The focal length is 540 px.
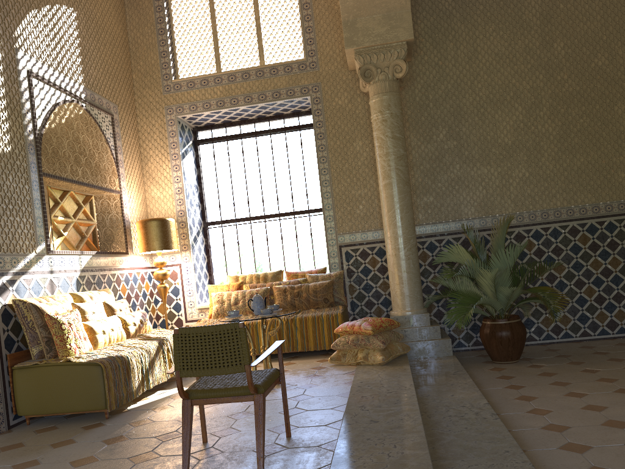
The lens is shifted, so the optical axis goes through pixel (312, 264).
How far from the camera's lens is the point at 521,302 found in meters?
9.07

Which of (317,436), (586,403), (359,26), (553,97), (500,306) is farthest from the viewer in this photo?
(553,97)

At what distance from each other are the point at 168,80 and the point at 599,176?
868 cm

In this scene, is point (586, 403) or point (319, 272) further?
point (319, 272)

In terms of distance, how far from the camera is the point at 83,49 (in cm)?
943

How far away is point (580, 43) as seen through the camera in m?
10.1

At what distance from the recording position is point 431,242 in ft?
34.5

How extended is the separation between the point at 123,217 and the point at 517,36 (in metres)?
8.19

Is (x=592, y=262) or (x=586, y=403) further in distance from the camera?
(x=592, y=262)

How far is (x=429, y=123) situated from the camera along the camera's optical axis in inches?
413

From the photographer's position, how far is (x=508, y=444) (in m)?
4.86

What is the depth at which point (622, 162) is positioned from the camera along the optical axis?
1003 centimetres

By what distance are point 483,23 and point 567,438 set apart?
26.5ft

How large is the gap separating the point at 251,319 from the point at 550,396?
13.0ft

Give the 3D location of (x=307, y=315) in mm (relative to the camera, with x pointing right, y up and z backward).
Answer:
(-92, -903, -9629)

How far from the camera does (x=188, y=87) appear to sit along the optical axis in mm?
11130

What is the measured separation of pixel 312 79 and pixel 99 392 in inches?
284

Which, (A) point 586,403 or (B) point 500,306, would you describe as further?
(B) point 500,306

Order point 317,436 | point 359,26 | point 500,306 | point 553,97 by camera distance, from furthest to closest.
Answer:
1. point 553,97
2. point 359,26
3. point 500,306
4. point 317,436

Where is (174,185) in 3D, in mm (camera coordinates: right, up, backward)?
(-2864, 1631, -11197)

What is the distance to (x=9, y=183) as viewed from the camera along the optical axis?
23.5 feet

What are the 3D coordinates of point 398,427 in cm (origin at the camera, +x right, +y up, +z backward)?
(81, -154, -509)

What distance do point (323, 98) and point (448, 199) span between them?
3.18 m
